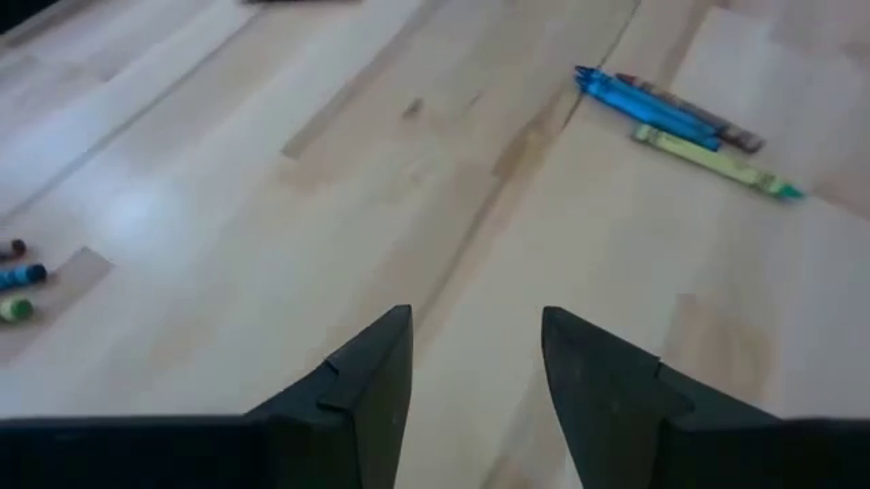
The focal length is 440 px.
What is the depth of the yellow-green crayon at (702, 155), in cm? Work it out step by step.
Real size ≈ 9.2 cm
Edge pixels: (637, 129), (803, 197)
Apparent size = sqrt((803 - 637)^2 + (197 - 129)^2) = 179 px
Depth = focal length * real size / apparent size = 440 * 9.2 / 179 = 22.6 cm
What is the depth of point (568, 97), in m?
0.270
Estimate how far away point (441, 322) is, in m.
0.201
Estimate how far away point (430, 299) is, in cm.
20.6
